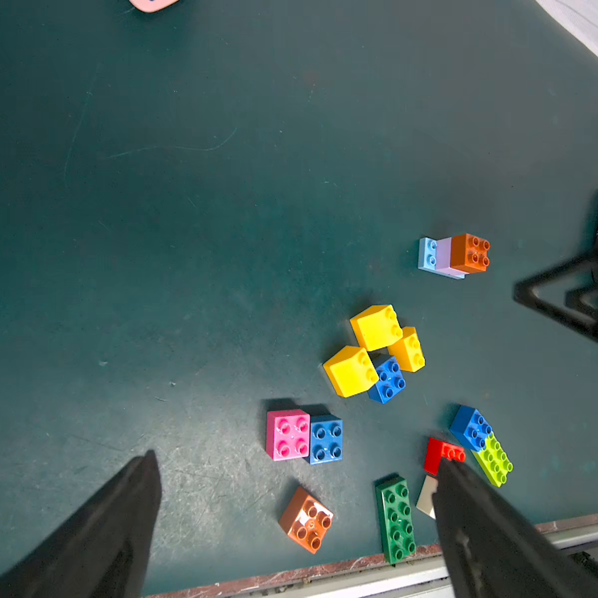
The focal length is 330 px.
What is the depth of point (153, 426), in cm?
24.2
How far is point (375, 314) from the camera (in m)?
0.304
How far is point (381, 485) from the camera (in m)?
0.320
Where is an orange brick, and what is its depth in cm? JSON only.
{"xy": [308, 518], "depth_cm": 27.1}
